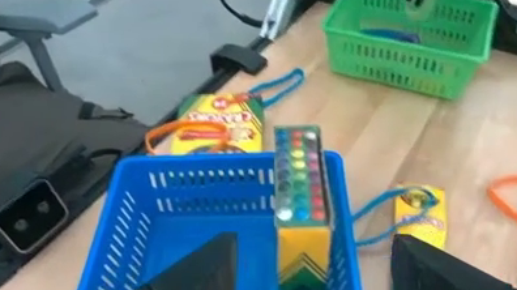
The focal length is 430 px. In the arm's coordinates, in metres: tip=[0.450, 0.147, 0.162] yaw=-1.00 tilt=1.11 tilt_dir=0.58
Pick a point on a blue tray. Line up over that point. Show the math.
Blue tray: at (250, 267)
Spot straight below the gripper: below the picture
Offset right in the picture ≈ -0.036 m
Offset up in the picture ≈ 0.094 m
Picture right, in the arm's axes = (cos(yaw), sin(yaw)) = (cos(-1.00), sin(-1.00)) = (0.540, -0.841)
Picture up, in the arm's axes = (-sin(yaw), cos(yaw)) = (0.841, 0.540)
Move = offset right · picture right + offset up · picture up = -0.036 · (0.540, -0.841) + 0.094 · (0.841, 0.540) = (0.060, 0.081) m
Goal = tip + move = (0.450, 0.147) + (0.060, 0.081) = (0.510, 0.228) m
Distance to move = √(0.060² + 0.081²) = 0.101 m
Lined up before the move (within 0.02 m)? 0.101 ≥ 0.02, so no
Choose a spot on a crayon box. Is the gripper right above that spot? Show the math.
Crayon box: at (299, 205)
Spot straight below the gripper: below the picture
Offset right in the picture ≈ -0.004 m
Offset up in the picture ≈ 0.070 m
Picture right, in the arm's axes = (cos(yaw), sin(yaw)) = (cos(-1.00), sin(-1.00)) = (0.540, -0.841)
Picture up, in the arm's axes = (-sin(yaw), cos(yaw)) = (0.841, 0.540)
Move = offset right · picture right + offset up · picture up = -0.004 · (0.540, -0.841) + 0.070 · (0.841, 0.540) = (0.057, 0.041) m
Goal = tip + move = (0.450, 0.147) + (0.057, 0.041) = (0.507, 0.188) m
Distance to move = √(0.057² + 0.041²) = 0.070 m
Lined up (within 0.02 m)? 0.070 ≥ 0.02, so no
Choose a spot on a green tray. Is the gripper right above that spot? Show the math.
Green tray: at (410, 30)
Spot straight below the gripper: below the picture
Offset right in the picture ≈ 0.128 m
Offset up in the picture ≈ 0.379 m
Picture right, in the arm's axes = (cos(yaw), sin(yaw)) = (cos(-1.00), sin(-1.00)) = (0.540, -0.841)
Picture up, in the arm's axes = (-sin(yaw), cos(yaw)) = (0.841, 0.540)
Move = offset right · picture right + offset up · picture up = 0.128 · (0.540, -0.841) + 0.379 · (0.841, 0.540) = (0.388, 0.097) m
Goal = tip + move = (0.450, 0.147) + (0.388, 0.097) = (0.838, 0.244) m
Distance to move = √(0.388² + 0.097²) = 0.400 m
Lined up (within 0.02 m)? 0.400 ≥ 0.02, so no
